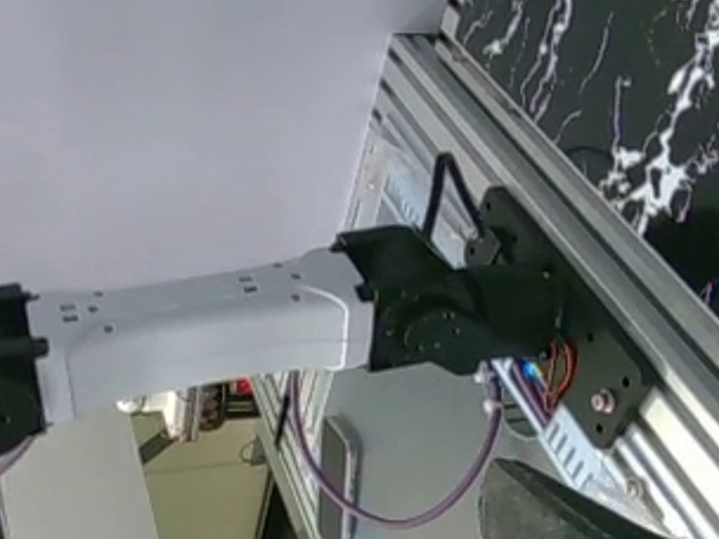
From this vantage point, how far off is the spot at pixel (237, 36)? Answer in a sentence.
The spot at pixel (237, 36) appears at a camera distance of 77.5 centimeters.
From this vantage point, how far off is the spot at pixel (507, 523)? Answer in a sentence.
The spot at pixel (507, 523) appears at a camera distance of 13.5 centimeters.
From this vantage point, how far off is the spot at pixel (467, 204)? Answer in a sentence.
The spot at pixel (467, 204) appears at a camera distance of 69.2 centimeters.
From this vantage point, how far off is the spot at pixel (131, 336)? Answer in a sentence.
The spot at pixel (131, 336) appears at a camera distance of 49.4 centimeters.
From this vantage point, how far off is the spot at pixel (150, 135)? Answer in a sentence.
The spot at pixel (150, 135) appears at a camera distance of 80.2 centimeters.
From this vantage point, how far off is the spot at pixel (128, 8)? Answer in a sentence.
The spot at pixel (128, 8) appears at a camera distance of 72.3 centimeters.
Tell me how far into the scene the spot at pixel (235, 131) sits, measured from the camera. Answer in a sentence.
By my estimate, the spot at pixel (235, 131) is 83.2 centimeters from the camera.
